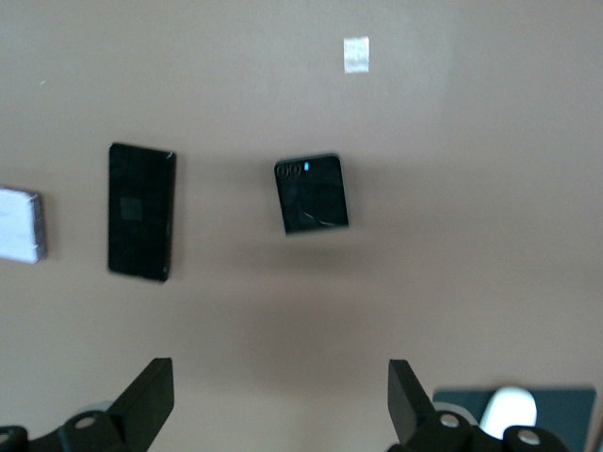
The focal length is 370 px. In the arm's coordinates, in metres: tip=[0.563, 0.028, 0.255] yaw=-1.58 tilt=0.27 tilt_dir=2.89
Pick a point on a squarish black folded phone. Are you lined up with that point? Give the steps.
Squarish black folded phone: at (313, 192)
Going straight down, the gripper lands at: (309, 207)
Gap right in the picture ~ 0.004 m
Gap up in the picture ~ 0.017 m
Picture right, in the arm's axes = (cos(yaw), sin(yaw)) = (cos(-1.58), sin(-1.58)) = (-0.009, -1.000)
Picture up, in the arm's axes = (-sin(yaw), cos(yaw)) = (1.000, -0.009)
Move = gap right * picture right + gap up * picture up = 0.004 * (-0.009, -1.000) + 0.017 * (1.000, -0.009) = (0.017, -0.004) m
Target = tip + move = (0.563, 0.028) + (0.017, -0.004) = (0.580, 0.024) m
Length of the move = sqrt(0.017**2 + (-0.004)**2) = 0.017 m
Lined up (within 0.02 m)? 0.017 < 0.02, so yes
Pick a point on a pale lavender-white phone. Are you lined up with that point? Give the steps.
Pale lavender-white phone: at (19, 224)
Going straight down, the gripper lands at: (309, 207)
Gap right in the picture ~ -0.335 m
Gap up in the picture ~ -0.015 m
Picture right, in the arm's axes = (cos(yaw), sin(yaw)) = (cos(-1.58), sin(-1.58)) = (-0.009, -1.000)
Picture up, in the arm's axes = (-sin(yaw), cos(yaw)) = (1.000, -0.009)
Move = gap right * picture right + gap up * picture up = -0.335 * (-0.009, -1.000) + (-0.015) * (1.000, -0.009) = (-0.012, 0.335) m
Target = tip + move = (0.563, 0.028) + (-0.012, 0.335) = (0.551, 0.363) m
Length of the move = sqrt((-0.012)**2 + 0.335**2) = 0.335 m
Lined up (within 0.02 m)? 0.335 >= 0.02, so no
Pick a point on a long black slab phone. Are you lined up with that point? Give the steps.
Long black slab phone: at (141, 212)
Going straight down, the gripper lands at: (309, 207)
Gap right in the picture ~ -0.189 m
Gap up in the picture ~ -0.004 m
Picture right, in the arm's axes = (cos(yaw), sin(yaw)) = (cos(-1.58), sin(-1.58)) = (-0.009, -1.000)
Picture up, in the arm's axes = (-sin(yaw), cos(yaw)) = (1.000, -0.009)
Move = gap right * picture right + gap up * picture up = -0.189 * (-0.009, -1.000) + (-0.004) * (1.000, -0.009) = (-0.002, 0.189) m
Target = tip + move = (0.563, 0.028) + (-0.002, 0.189) = (0.561, 0.217) m
Length of the move = sqrt((-0.002)**2 + 0.189**2) = 0.189 m
Lined up (within 0.02 m)? 0.189 >= 0.02, so no
